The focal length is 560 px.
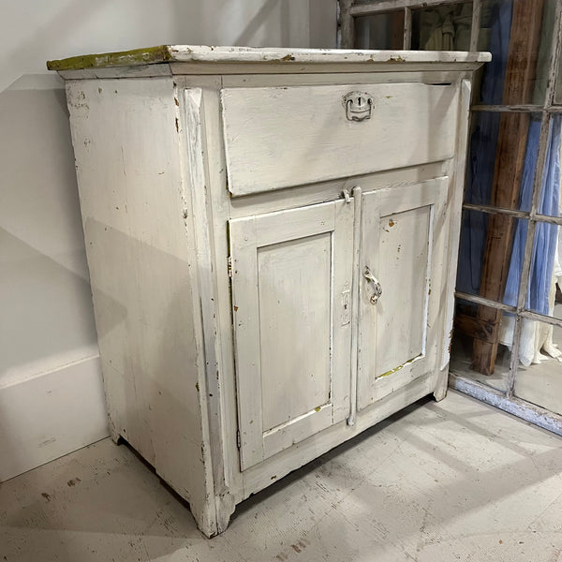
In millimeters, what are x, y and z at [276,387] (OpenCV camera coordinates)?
(-10, 240, 1267)

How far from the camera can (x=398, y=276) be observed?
4.80 ft

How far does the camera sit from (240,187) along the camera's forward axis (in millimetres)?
1051

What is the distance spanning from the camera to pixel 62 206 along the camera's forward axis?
143cm

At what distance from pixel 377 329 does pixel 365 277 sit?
0.16m

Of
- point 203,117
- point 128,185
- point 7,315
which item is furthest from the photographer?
point 7,315

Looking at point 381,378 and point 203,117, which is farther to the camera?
point 381,378

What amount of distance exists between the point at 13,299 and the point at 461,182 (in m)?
1.22

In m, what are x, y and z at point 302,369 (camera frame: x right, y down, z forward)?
(0.05, 0.21, 1.31)

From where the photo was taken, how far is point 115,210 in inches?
49.3

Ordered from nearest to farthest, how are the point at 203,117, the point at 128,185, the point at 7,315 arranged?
the point at 203,117, the point at 128,185, the point at 7,315

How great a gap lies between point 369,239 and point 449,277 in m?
0.40

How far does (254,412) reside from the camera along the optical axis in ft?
4.05

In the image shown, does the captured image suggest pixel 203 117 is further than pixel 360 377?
No

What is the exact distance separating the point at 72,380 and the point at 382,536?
0.89 metres

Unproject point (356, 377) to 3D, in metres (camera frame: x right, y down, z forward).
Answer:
(0.19, 0.25, 1.44)

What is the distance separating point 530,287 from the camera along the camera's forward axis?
63.5 inches

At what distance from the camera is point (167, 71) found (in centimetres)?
95

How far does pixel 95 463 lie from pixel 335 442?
66 cm

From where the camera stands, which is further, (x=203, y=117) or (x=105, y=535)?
(x=105, y=535)

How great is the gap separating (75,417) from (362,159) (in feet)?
3.39

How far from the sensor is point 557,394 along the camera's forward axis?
5.42ft

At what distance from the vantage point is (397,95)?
4.19ft
